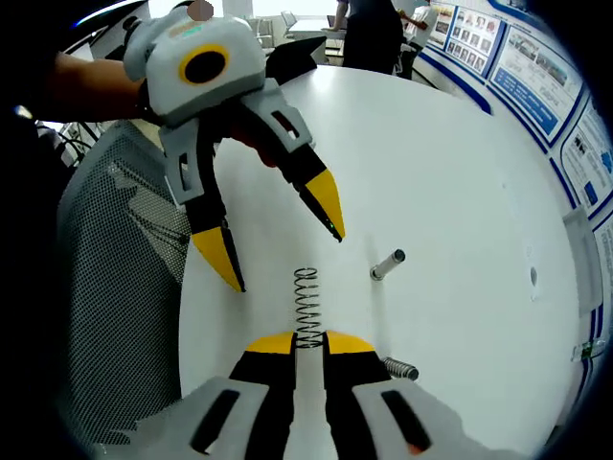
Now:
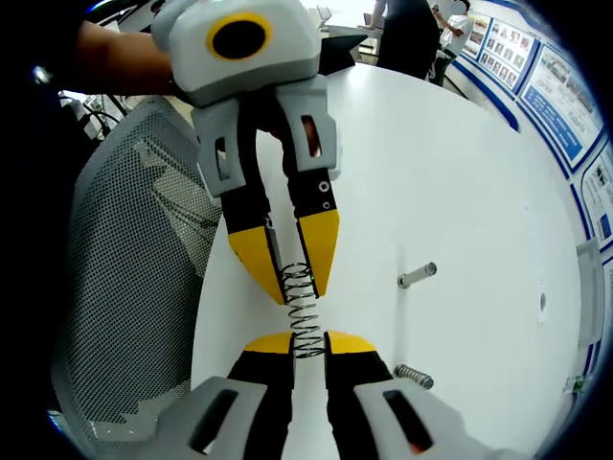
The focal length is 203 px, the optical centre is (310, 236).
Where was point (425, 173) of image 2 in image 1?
[392, 164]
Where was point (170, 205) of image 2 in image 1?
[145, 223]
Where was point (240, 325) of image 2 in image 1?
[220, 331]
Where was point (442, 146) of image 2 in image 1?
[409, 135]
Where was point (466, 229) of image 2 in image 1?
[440, 214]
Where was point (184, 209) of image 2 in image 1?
[157, 226]
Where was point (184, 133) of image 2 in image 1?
[149, 153]
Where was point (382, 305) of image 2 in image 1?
[357, 298]
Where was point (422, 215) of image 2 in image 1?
[391, 205]
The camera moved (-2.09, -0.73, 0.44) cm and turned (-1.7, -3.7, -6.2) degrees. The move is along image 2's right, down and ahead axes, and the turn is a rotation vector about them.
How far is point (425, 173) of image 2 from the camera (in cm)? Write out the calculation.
In image 1: (392, 164)
Lens distortion: too large to triangulate
Depth by eye ≈ 26.3 cm
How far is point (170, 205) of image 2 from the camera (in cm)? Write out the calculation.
In image 1: (145, 223)
Lens distortion: too large to triangulate
Depth by eye ≈ 19.3 cm
